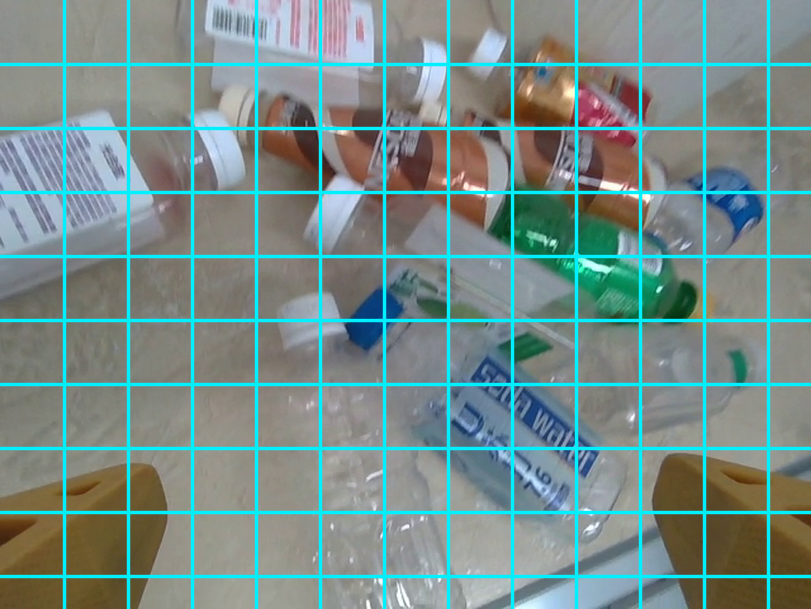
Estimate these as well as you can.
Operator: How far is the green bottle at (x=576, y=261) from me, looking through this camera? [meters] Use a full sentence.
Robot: Judging by eye, the green bottle at (x=576, y=261) is 0.282 metres from the camera.
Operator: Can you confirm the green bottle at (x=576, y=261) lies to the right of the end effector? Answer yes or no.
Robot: Yes
